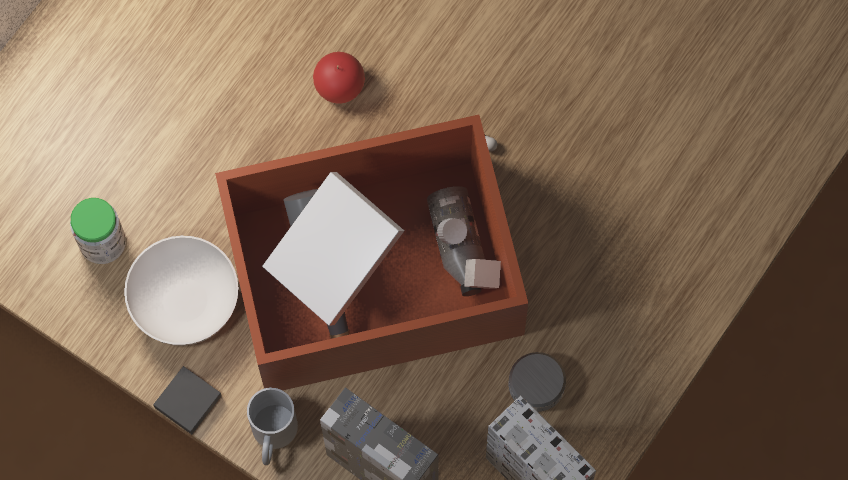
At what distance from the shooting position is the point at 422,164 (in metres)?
3.75

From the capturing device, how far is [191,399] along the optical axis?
12.018ft

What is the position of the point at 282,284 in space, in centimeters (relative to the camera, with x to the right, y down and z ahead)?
(-21.5, 6.8, 373.6)

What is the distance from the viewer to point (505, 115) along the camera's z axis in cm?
382.2

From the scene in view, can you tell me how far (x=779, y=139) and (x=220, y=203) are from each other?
87.0 centimetres

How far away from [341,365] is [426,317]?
17.0cm

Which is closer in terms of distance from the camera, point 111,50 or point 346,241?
point 346,241

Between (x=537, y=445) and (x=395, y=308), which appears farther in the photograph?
(x=395, y=308)

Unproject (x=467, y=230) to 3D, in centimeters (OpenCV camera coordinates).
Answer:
(6.5, -1.4, 369.8)

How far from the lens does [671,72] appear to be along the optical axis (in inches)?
151.30

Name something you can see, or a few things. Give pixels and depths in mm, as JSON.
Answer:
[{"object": "box", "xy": [333, 248], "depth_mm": 3563}, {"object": "jar", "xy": [97, 230], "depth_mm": 3645}]

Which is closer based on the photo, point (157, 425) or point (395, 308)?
point (395, 308)

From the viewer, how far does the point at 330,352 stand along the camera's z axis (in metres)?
3.55

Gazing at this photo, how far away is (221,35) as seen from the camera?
12.685 feet

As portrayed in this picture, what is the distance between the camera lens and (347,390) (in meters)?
3.46

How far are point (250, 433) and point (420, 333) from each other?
31.3cm

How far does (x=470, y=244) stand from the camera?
3.69 meters

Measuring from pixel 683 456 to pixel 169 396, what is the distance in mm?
1108
